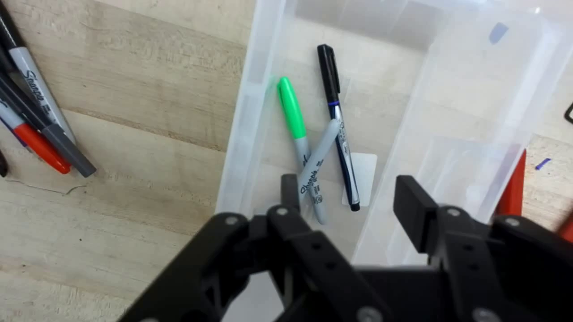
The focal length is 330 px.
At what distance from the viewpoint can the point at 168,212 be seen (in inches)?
12.23

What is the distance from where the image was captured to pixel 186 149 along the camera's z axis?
292 mm

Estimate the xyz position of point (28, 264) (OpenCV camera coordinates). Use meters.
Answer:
(-0.260, 0.103, 0.328)

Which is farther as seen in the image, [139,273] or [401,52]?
[139,273]

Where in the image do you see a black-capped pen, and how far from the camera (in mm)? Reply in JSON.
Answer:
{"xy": [345, 151], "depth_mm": 278}

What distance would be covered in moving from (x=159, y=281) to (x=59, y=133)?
0.244 meters

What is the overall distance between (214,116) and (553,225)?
336mm

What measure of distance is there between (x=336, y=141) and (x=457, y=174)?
0.343 ft

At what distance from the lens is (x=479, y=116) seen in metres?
0.282

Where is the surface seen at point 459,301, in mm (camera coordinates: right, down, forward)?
(39, 32, 75)

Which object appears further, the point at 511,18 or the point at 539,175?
the point at 539,175

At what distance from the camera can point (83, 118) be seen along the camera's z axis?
283 mm

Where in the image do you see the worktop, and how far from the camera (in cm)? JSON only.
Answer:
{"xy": [147, 197], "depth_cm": 30.6}

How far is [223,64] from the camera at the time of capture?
0.885 ft

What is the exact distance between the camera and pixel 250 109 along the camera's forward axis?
0.162m

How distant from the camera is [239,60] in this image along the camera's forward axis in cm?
26.9

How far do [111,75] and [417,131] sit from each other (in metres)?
0.262

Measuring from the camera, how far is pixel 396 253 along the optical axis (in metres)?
0.243

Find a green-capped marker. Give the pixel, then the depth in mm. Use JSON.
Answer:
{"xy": [291, 107], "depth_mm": 262}

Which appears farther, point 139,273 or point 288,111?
point 139,273

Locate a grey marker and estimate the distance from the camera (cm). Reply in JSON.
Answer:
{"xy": [319, 154], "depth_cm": 27.6}

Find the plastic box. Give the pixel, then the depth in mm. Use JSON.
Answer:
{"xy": [248, 103], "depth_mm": 161}
